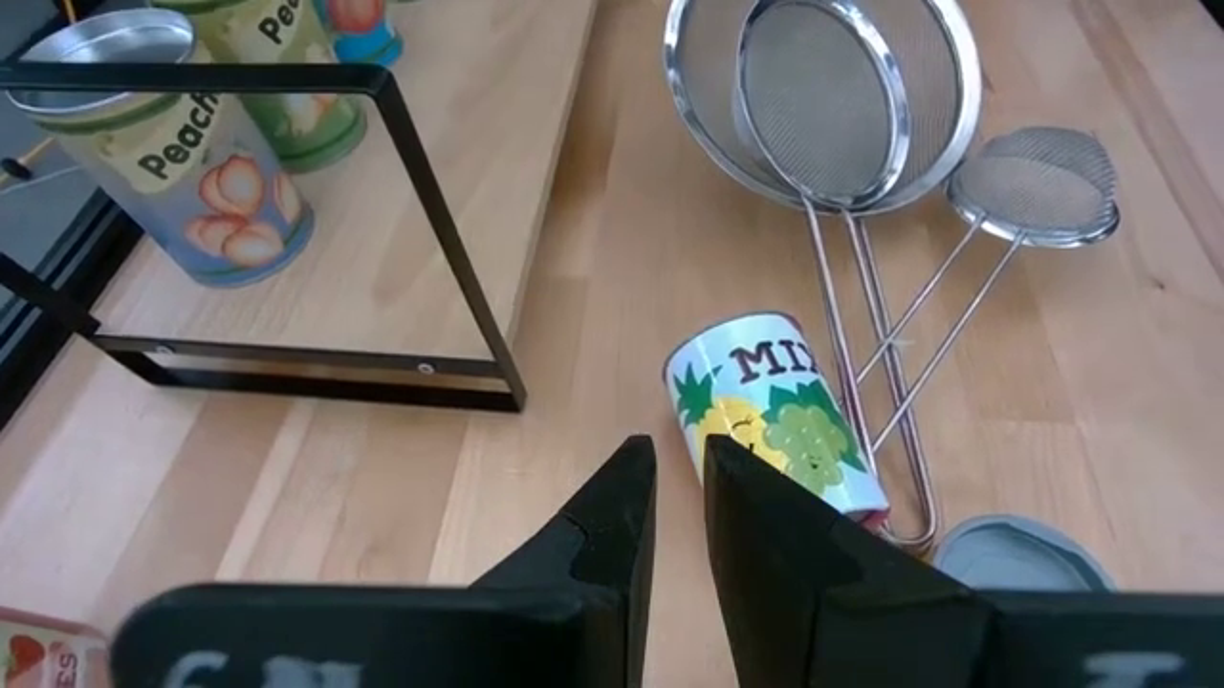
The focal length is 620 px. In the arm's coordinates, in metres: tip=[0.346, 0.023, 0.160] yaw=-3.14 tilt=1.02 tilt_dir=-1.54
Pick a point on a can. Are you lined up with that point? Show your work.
Can: pixel (783, 425)
Spot straight below the gripper: (663, 663)
Offset right in the picture: about 0.045 m
Offset up in the picture: about 0.065 m
Picture right, in the arm's axes = (cos(yaw), sin(yaw)) = (cos(-3.14), sin(-3.14)) = (-1.000, -0.002)
Picture up, in the arm's axes = (-sin(yaw), cos(yaw)) = (0.002, -1.000)
Move = offset right * picture right + offset up * picture up = 0.045 * (-1.000, -0.002) + 0.065 * (0.002, -1.000) = (-0.045, -0.065) m
New position = tip + move = (0.346, 0.023) + (-0.045, -0.065) = (0.301, -0.042) m
Length of the move = sqrt((-0.045)^2 + (-0.065)^2) = 0.079 m
Lined up (within 0.02 m)? 0.079 >= 0.02, so no
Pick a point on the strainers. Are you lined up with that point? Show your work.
Strainers: pixel (825, 96)
Spot straight below the gripper: (663, 663)
Offset right in the picture: about 0.098 m
Offset up in the picture: about 0.261 m
Picture right, in the arm's axes = (cos(yaw), sin(yaw)) = (cos(-3.14), sin(-3.14)) = (-1.000, -0.002)
Picture up, in the arm's axes = (-sin(yaw), cos(yaw)) = (0.002, -1.000)
Move = offset right * picture right + offset up * picture up = 0.098 * (-1.000, -0.002) + 0.261 * (0.002, -1.000) = (-0.097, -0.261) m
New position = tip + move = (0.346, 0.023) + (-0.097, -0.261) = (0.249, -0.238) m
Length of the move = sqrt((-0.097)^2 + (-0.261)^2) = 0.278 m
Lined up (within 0.02 m)? 0.278 >= 0.02, so no
